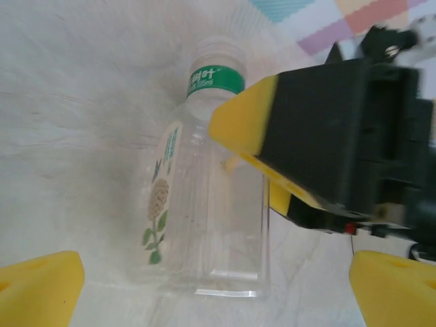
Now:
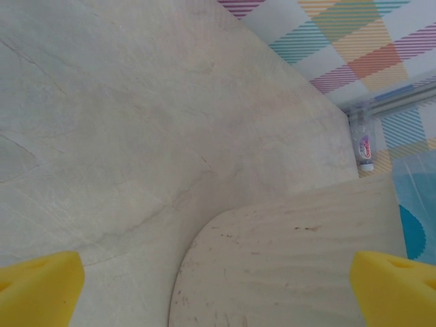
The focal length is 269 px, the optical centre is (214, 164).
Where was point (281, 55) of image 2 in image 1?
[264, 12]
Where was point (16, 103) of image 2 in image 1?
out of view
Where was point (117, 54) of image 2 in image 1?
out of view
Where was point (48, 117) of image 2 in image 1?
out of view
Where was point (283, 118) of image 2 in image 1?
hidden
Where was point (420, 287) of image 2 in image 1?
on the gripper
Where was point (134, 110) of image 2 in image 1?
[42, 186]
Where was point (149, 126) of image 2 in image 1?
[81, 205]
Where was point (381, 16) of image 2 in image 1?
out of view
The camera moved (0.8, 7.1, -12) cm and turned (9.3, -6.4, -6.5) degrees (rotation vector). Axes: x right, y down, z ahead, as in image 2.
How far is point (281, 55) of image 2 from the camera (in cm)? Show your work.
Same point in image 1: (264, 12)
Lens distortion: small
Corrected for the turn = (264, 12) rotated by (-9.3, 6.4, 6.5) degrees = (305, 69)
Parallax in x = 305 − 281 = 24 px
Pixels from centre = 305 − 214 = 91 px
Depth = (focal length × move right − pixels from centre × move ahead) ÷ parallax = (269 × 0.8 − 91 × (-12)) ÷ 24 = (215.2 − (-1092)) ÷ 24 = 1307.2 ÷ 24 = 54.5 cm
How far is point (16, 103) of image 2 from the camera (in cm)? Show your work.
Same point in image 1: out of view, so can't triangulate
Estimated depth ≈ 17.6 cm
